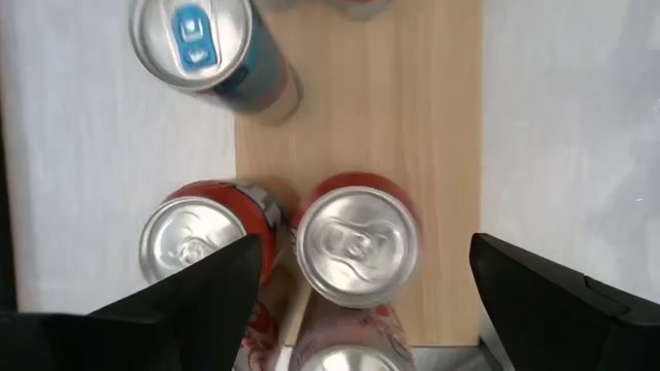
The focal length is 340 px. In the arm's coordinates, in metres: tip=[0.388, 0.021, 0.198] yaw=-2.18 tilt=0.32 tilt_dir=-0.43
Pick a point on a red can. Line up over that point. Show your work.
Red can: at (356, 226)
Spot straight below the gripper: (361, 229)
Offset right in the picture ≈ -0.003 m
Offset up in the picture ≈ 0.002 m
Picture right, in the arm's axes = (cos(yaw), sin(yaw)) = (cos(-2.18), sin(-2.18)) = (-0.572, -0.820)
Picture up, in the arm's axes = (-sin(yaw), cos(yaw)) = (0.820, -0.572)
Move = offset right * picture right + offset up * picture up = -0.003 * (-0.572, -0.820) + 0.002 * (0.820, -0.572) = (0.003, 0.001) m
Goal = tip + move = (0.388, 0.021) + (0.003, 0.001) = (0.391, 0.022) m
Length of the move = sqrt(0.003^2 + 0.001^2) = 0.003 m
Lined up before the move (within 0.02 m)? 0.003 < 0.02, so yes
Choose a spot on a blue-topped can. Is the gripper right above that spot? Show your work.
Blue-topped can: at (204, 45)
Spot straight below the gripper: (361, 229)
Offset right in the picture ≈ -0.061 m
Offset up in the picture ≈ 0.076 m
Picture right, in the arm's axes = (cos(yaw), sin(yaw)) = (cos(-2.18), sin(-2.18)) = (-0.572, -0.820)
Picture up, in the arm's axes = (-sin(yaw), cos(yaw)) = (0.820, -0.572)
Move = offset right * picture right + offset up * picture up = -0.061 * (-0.572, -0.820) + 0.076 * (0.820, -0.572) = (0.097, 0.007) m
Goal = tip + move = (0.388, 0.021) + (0.097, 0.007) = (0.485, 0.028) m
Length of the move = sqrt(0.097^2 + 0.007^2) = 0.097 m
Lined up (within 0.02 m)? 0.097 >= 0.02, so no
